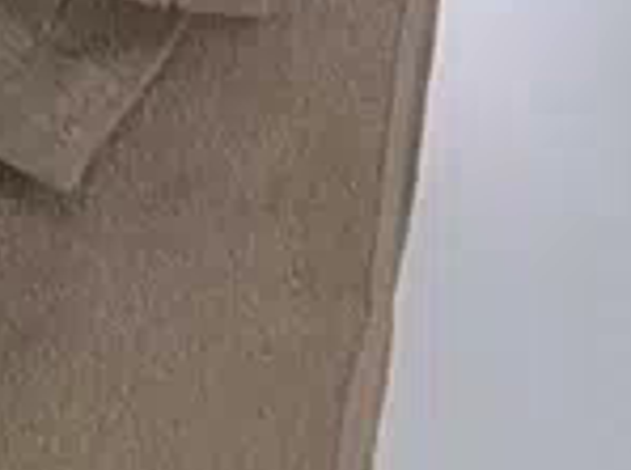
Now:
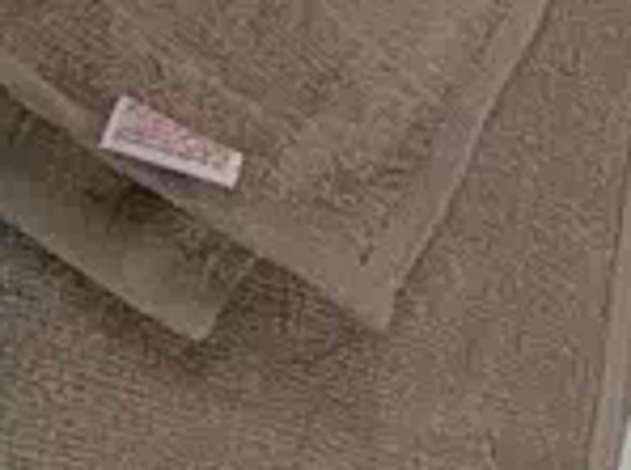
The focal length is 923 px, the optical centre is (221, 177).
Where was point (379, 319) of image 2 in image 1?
[206, 173]
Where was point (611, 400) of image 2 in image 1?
[386, 237]
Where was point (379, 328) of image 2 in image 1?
[205, 180]
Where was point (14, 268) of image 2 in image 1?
out of view
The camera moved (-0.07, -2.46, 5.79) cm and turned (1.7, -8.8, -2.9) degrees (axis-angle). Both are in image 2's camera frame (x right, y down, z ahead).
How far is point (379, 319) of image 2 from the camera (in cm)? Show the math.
Match in image 1: (206, 173)
Lens distortion: small
With the camera's turn undone = (206, 173) rotated by (-1.7, 8.8, 2.9) degrees = (348, 203)
Parallax in y = 203 − 319 = -116 px
Pixels from centre = 203 − 177 = 26 px
Depth = (focal length × move down − pixels from centre × move ahead) / parallax = (923 × (-2.46) − 26 × 5.79) / (-116) = (-2270.58 − 150.54) / (-116) = -2421.12 / (-116) = 20.9 cm
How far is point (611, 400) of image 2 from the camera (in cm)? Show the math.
Match in image 1: (386, 237)
Lens distortion: small
With the camera's turn undone = (386, 237) rotated by (-1.7, 8.8, 2.9) degrees = (534, 280)
Parallax in y = 280 − 400 = -120 px
Pixels from centre = 280 − 177 = 103 px
Depth = (focal length × move down − pixels from centre × move ahead) / parallax = (923 × (-2.46) − 103 × 5.79) / (-120) = (-2270.58 − 596.37) / (-120) = -2866.95 / (-120) = 23.9 cm
